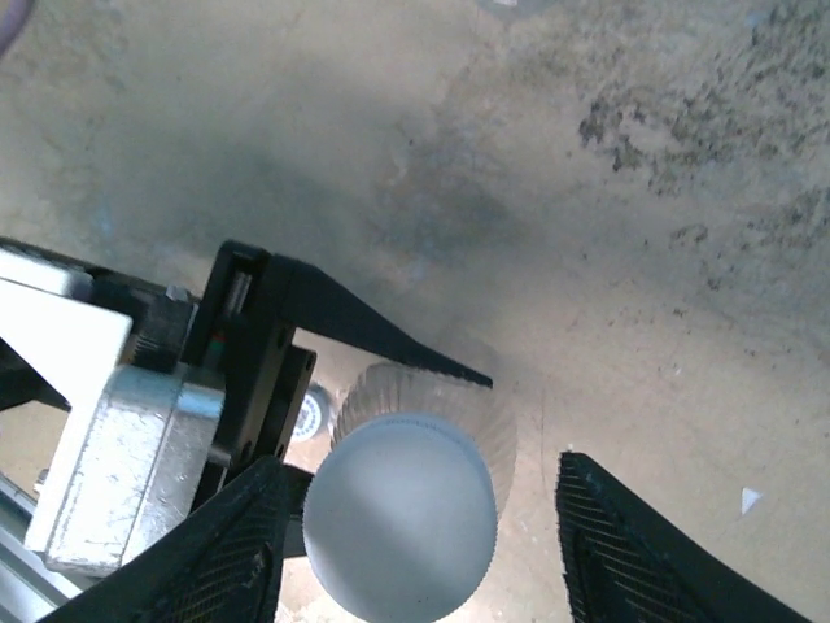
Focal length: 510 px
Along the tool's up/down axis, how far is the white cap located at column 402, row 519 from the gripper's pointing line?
Down: 0.6 centimetres.
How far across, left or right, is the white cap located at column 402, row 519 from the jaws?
Left: 0.4 centimetres.
